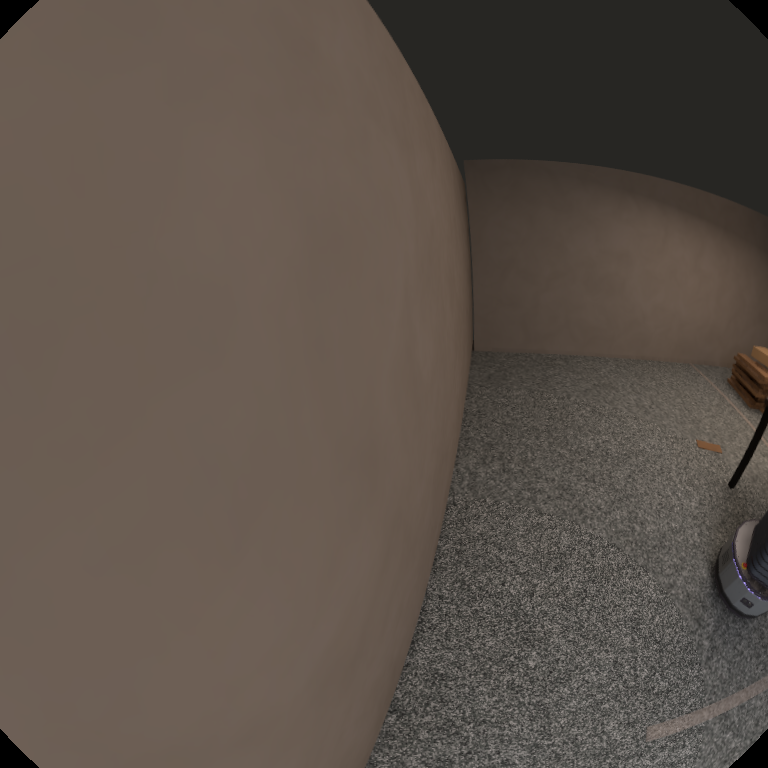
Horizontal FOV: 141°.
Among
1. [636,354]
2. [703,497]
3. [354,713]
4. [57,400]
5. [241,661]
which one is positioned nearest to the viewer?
[57,400]

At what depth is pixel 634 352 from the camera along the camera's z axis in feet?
10.597

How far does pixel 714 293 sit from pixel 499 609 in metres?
4.748

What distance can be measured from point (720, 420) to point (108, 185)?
13.362 ft

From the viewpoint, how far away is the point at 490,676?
86.1 cm

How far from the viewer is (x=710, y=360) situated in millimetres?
2758

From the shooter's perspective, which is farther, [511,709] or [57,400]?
[511,709]

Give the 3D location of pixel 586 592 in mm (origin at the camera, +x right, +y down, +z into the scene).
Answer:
(1037, 1068, 1100)

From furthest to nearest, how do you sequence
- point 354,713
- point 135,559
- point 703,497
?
point 703,497
point 354,713
point 135,559

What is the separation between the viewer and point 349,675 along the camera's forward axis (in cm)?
41.9

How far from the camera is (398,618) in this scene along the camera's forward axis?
784 mm

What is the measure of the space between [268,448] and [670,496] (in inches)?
98.87

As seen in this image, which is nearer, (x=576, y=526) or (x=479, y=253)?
(x=576, y=526)

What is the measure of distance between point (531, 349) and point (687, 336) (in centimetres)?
246.8

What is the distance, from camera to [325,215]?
1.040 feet

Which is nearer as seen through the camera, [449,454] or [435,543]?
[435,543]

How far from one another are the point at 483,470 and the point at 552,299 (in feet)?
8.207

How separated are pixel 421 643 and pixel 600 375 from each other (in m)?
3.311

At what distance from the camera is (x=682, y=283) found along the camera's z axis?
2.559 m

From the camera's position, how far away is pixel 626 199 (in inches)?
95.53

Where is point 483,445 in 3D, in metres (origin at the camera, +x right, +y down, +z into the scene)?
(0.776, 0.480, 2.311)

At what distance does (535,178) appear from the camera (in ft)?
8.971

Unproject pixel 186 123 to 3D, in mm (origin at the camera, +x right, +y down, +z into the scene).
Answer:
(-132, -174, 125)
